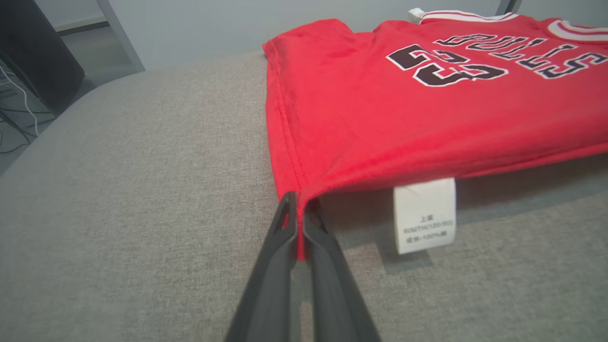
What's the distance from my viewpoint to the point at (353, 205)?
~5.7 in.

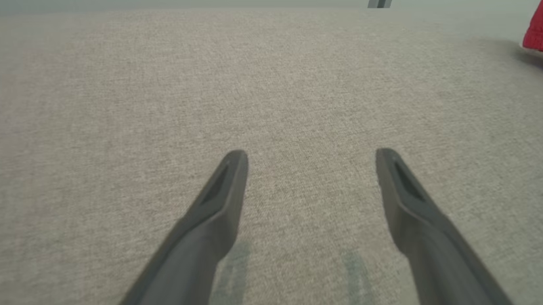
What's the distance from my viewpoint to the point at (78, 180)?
~6.1 in.

